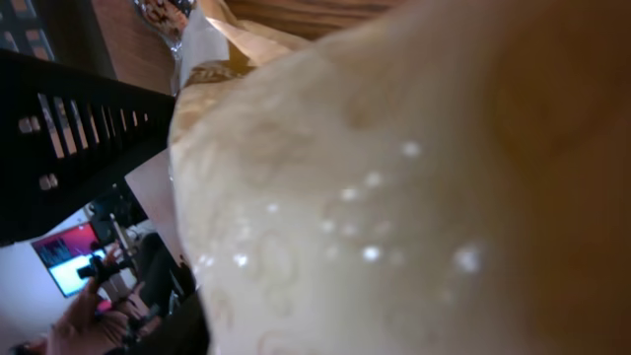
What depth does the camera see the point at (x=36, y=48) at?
29 cm
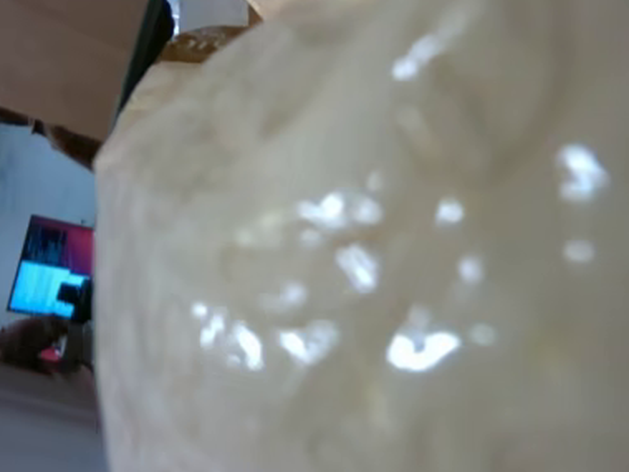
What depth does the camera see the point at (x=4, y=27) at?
81 cm
